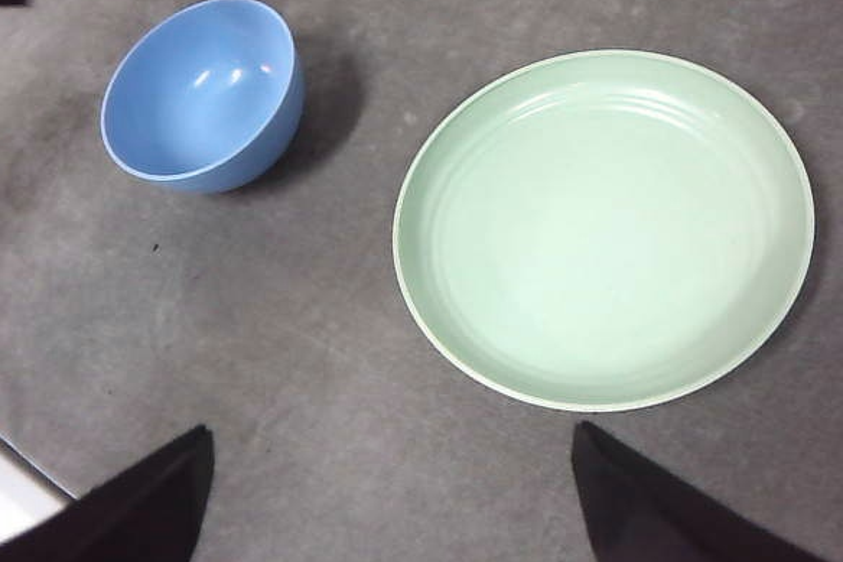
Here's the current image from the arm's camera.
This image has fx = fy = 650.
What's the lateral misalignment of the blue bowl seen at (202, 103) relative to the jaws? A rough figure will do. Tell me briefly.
Roughly 13 centimetres to the left.
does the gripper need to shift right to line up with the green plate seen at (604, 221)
Yes.
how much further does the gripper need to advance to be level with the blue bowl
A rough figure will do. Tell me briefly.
Looks like 37 centimetres.
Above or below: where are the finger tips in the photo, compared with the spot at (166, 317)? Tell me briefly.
In the photo, the finger tips are below the spot at (166, 317).
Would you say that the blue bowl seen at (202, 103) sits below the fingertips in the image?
No.
